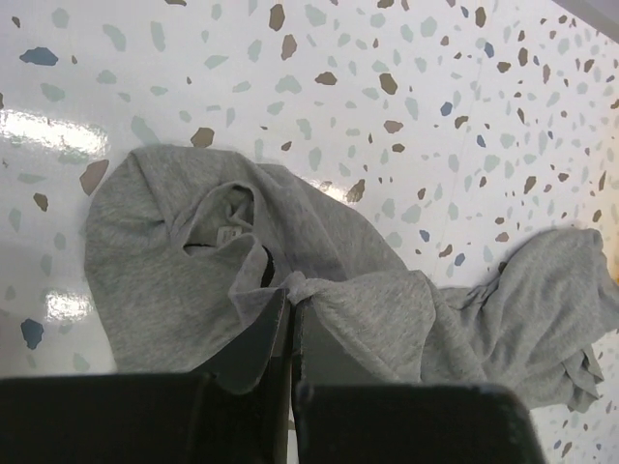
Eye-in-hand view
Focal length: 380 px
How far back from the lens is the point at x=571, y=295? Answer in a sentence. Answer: Relative to the camera, the point at x=571, y=295 sits at a depth of 43.6 centimeters.
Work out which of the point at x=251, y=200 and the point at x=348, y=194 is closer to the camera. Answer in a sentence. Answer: Weighing the point at x=251, y=200 against the point at x=348, y=194 for camera distance, the nearer is the point at x=251, y=200.
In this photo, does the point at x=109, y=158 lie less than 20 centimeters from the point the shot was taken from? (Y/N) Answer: N.
